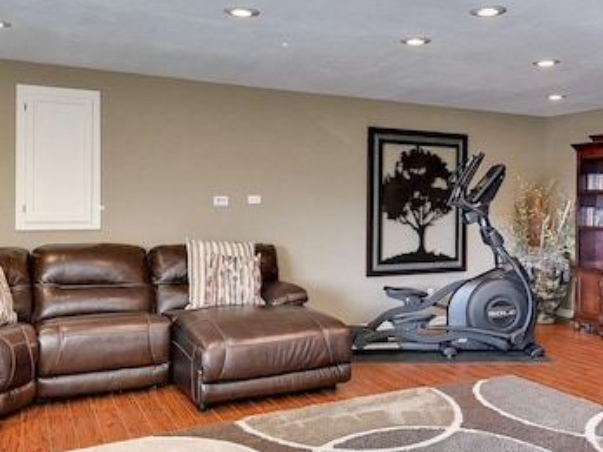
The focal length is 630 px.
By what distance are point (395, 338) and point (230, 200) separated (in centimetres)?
189

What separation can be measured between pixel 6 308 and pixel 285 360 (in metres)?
1.83

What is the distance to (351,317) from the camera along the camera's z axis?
20.4ft

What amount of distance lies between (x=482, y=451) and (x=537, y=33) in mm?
2434

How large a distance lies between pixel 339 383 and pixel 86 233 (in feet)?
7.72

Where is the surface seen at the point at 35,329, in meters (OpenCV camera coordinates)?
(-1.66, 0.65, 4.15)

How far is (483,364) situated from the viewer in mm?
4950

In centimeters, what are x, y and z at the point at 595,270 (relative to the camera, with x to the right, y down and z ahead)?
(296, 45, 609)

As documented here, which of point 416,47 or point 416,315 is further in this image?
point 416,315

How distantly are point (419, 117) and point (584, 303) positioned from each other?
2557mm

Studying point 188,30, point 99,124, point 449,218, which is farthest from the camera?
point 449,218

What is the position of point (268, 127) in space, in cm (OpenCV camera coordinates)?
(-29, -90, 579)

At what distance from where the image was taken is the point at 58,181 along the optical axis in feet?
16.6

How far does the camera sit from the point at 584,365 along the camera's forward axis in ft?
16.0

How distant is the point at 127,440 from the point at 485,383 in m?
2.40

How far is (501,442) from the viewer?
3.26 meters

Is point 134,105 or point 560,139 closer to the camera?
point 134,105

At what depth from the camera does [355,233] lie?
620 cm

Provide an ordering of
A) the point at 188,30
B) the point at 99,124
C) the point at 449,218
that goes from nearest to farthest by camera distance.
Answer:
1. the point at 188,30
2. the point at 99,124
3. the point at 449,218

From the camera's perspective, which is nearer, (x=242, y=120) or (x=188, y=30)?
(x=188, y=30)

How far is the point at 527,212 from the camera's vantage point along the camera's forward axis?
6956mm

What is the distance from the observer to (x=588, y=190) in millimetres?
6341

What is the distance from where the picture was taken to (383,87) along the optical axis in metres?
5.60
